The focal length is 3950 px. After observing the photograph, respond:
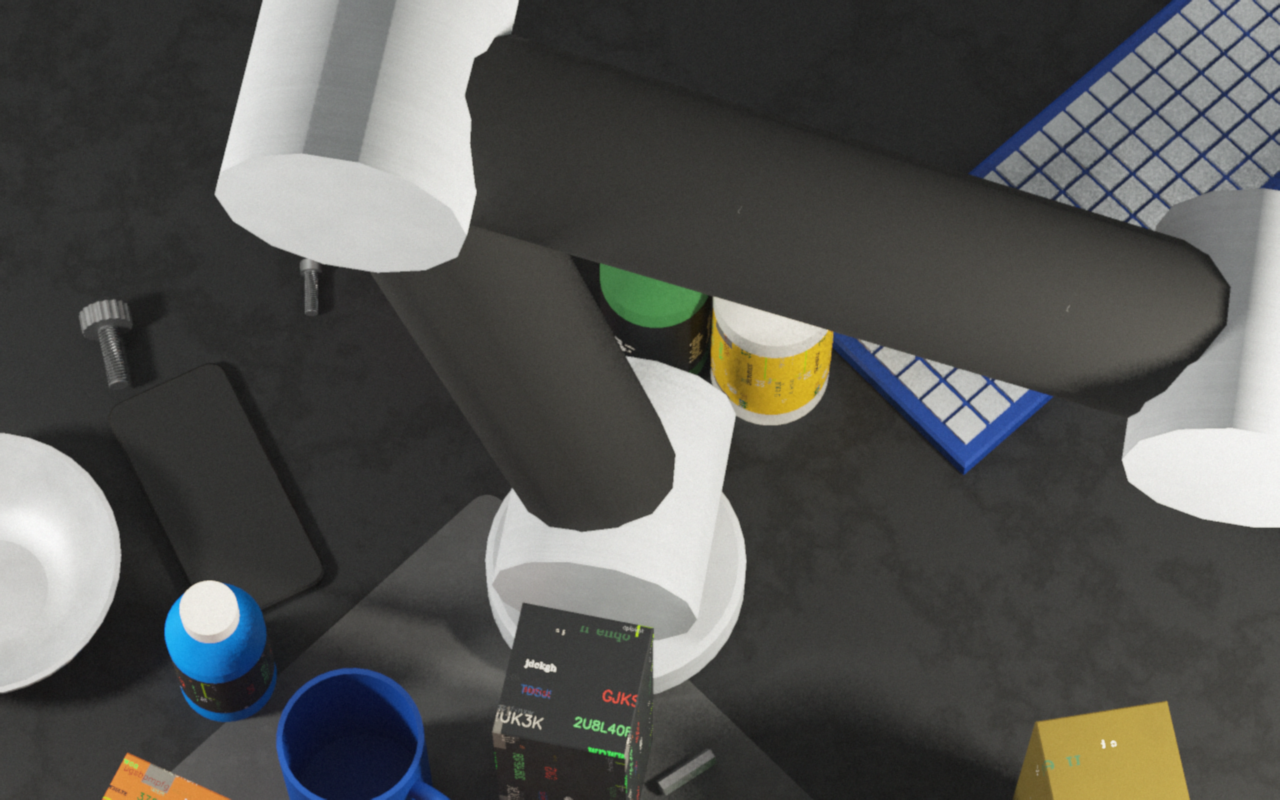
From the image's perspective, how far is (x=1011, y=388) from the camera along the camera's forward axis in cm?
221.9

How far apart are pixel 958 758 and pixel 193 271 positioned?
0.520 m

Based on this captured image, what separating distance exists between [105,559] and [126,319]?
148 millimetres

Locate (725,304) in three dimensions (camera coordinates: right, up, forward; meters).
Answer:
(0.046, 0.052, 2.131)

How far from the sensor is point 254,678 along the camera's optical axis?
83.38 inches

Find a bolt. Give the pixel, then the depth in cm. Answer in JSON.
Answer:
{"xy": [311, 284], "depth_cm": 225.3}

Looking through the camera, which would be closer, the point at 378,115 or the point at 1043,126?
the point at 378,115

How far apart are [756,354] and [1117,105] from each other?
11.81 inches

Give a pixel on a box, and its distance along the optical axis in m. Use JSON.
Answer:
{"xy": [575, 708], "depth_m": 1.972}

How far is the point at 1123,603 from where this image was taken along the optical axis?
2.187m

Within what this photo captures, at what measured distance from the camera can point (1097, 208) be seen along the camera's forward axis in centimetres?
226.3

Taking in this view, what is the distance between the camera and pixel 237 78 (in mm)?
2315

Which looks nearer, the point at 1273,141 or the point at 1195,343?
the point at 1195,343

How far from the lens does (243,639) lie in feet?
6.842

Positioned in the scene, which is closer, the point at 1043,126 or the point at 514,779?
the point at 514,779

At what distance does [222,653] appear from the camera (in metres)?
2.082

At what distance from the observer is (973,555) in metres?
2.198

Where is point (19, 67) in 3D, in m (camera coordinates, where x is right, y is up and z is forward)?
(-0.364, 0.195, 2.318)

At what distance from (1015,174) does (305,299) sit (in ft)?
1.357
